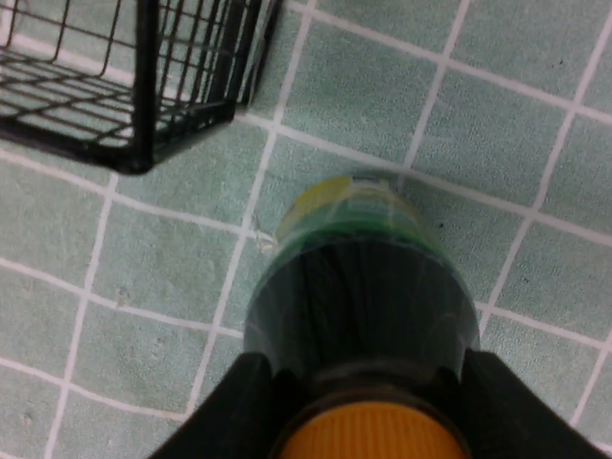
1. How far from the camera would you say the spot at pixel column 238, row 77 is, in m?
approx. 0.213 m
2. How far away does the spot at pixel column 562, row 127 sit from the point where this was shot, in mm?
approx. 221 mm
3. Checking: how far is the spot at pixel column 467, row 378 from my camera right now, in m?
approx. 0.103 m
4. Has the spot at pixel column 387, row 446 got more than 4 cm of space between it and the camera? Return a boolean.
true
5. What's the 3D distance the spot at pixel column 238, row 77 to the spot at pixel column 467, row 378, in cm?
approx. 14.1 cm
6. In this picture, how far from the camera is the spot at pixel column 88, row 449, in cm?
approx. 25.7 cm
